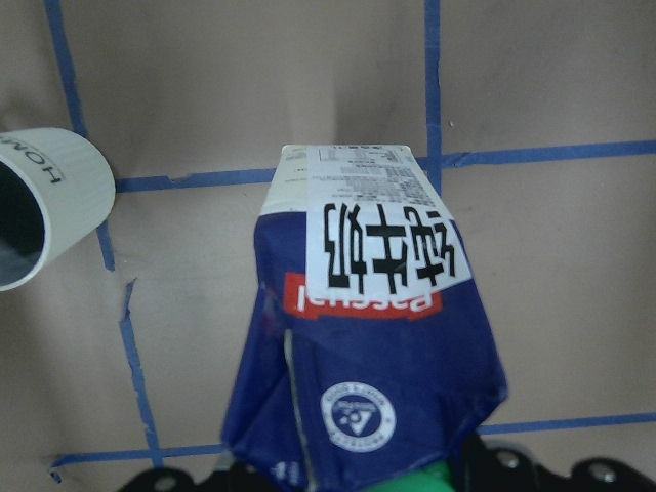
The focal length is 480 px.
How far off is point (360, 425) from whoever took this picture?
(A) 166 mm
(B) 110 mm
(B)
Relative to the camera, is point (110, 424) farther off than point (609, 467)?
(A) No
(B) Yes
(B)
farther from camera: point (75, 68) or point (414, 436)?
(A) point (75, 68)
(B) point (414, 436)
(A)
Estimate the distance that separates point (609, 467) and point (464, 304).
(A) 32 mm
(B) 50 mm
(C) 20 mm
(B)
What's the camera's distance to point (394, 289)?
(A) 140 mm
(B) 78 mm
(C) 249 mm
(A)
